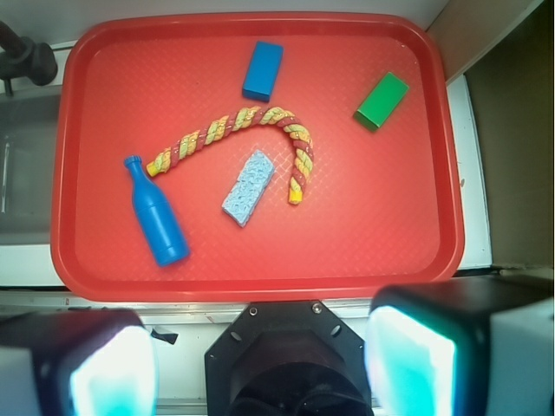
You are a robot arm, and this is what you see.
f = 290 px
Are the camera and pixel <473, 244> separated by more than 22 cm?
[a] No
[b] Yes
b

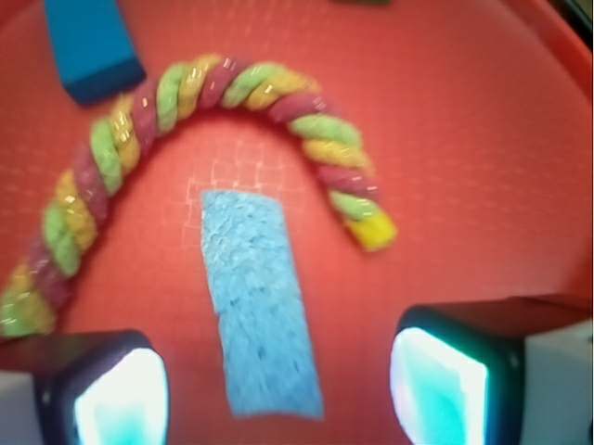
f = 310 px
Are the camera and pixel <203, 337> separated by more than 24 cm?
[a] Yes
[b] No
b

